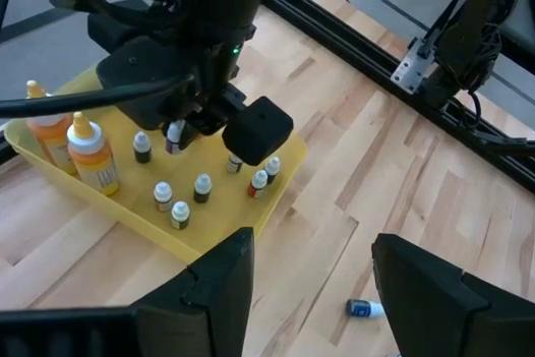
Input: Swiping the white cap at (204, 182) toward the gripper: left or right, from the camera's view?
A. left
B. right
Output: B
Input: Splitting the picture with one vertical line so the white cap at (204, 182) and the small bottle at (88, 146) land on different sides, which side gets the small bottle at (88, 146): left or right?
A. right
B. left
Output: B
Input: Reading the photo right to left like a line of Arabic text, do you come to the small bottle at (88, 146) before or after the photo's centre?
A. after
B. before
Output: A
